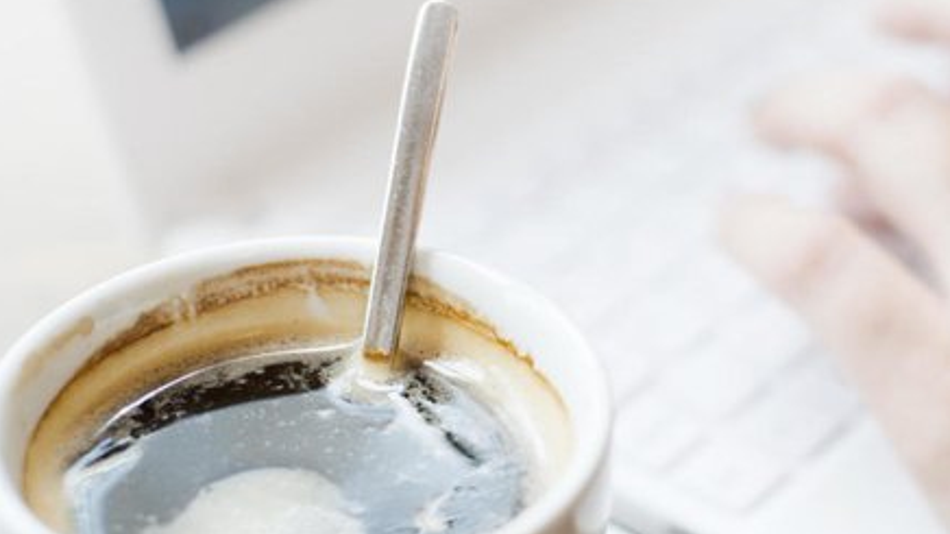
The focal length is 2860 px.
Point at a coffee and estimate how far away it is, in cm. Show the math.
Position in the image: (290, 437)
Edges: (29, 450), (565, 419)
Span in the image = sqrt((565 - 29)^2 + (450 - 419)^2) = 537 px
Actual span: about 8.0 cm
Distance from the camera = focal length * actual span / span in the image = 2860 * 8.0 / 537 = 42.6 cm
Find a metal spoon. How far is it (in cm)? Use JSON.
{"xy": [408, 181], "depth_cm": 42.8}
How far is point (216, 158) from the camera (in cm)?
59.8
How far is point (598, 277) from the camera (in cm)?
57.8
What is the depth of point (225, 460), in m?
0.421
